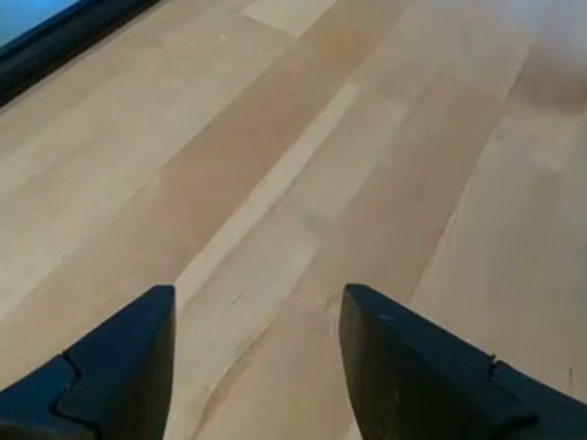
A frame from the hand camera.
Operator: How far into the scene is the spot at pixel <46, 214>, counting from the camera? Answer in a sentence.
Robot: Relative to the camera, the spot at pixel <46, 214> sits at a depth of 0.267 meters.
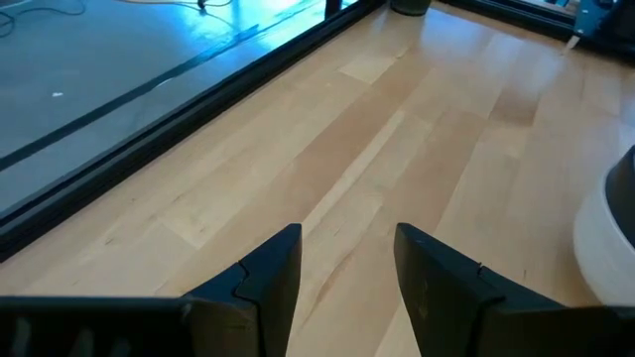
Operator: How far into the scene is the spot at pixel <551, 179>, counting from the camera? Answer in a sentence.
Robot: Relative to the camera, the spot at pixel <551, 179> sits at a depth of 0.324 meters.
